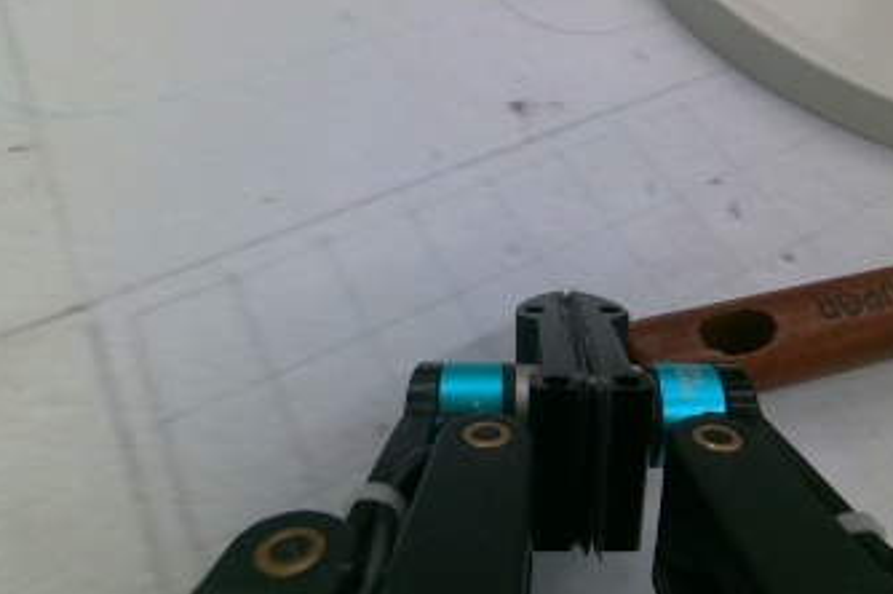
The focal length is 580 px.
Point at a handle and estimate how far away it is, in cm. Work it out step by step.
Position in the image: (878, 309)
Edges: (851, 277), (869, 363)
Span in pixels = sqrt((869 - 851)**2 + (363 - 277)**2) = 88 px
Physical span ~ 1.7 cm
Distance = focal length * physical span / span in pixels = 580 * 1.7 / 88 = 11.2 cm
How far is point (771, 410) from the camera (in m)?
0.115
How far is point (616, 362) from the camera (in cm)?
7.9
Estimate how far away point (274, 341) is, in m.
0.114
